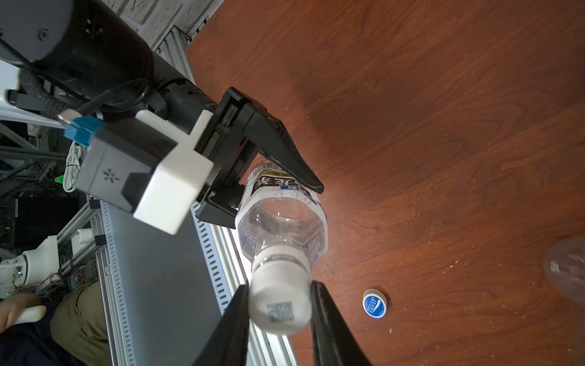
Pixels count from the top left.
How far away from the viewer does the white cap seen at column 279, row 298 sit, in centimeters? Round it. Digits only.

9

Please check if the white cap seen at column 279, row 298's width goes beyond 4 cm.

No

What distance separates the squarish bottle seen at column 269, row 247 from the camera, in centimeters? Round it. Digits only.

11

